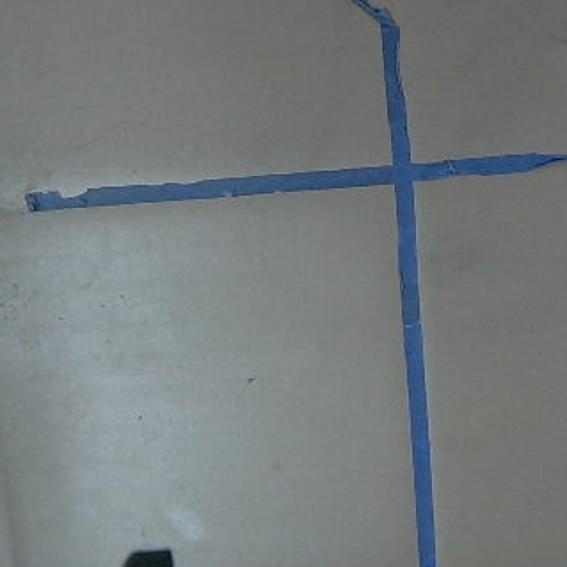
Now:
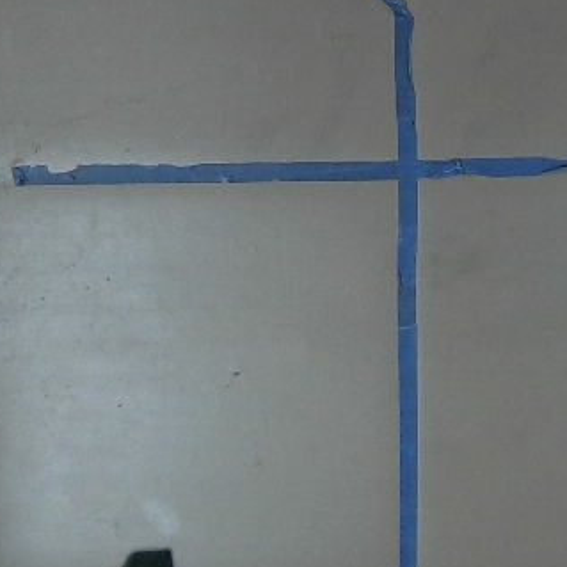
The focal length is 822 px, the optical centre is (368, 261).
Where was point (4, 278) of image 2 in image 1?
[23, 301]
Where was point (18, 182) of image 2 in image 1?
[32, 208]
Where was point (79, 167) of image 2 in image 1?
[89, 191]
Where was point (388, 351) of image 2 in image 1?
[395, 349]
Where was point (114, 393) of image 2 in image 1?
[134, 406]
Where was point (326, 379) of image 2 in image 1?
[336, 380]
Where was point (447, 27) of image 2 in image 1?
[431, 35]
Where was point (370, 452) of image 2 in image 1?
[384, 448]
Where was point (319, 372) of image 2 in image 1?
[329, 374]
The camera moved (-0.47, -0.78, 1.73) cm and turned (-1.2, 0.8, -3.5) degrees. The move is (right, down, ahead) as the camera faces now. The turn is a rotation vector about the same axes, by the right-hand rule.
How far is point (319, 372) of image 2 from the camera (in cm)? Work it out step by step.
Same point in image 1: (329, 374)
Lens distortion: small
Without the rotation = (329, 374) rotated by (1.2, -0.8, 3.5) degrees = (311, 354)
Disparity in y = 354 - 372 = -18 px
Pixels from centre = 354 - 261 = 93 px
Depth = (focal length * move down - pixels from centre * move ahead) / disparity = (822 * (-0.78) - 93 * 1.73) / (-18) = (-641.16 - 160.89) / (-18) = -802.05 / (-18) = 44.6 cm
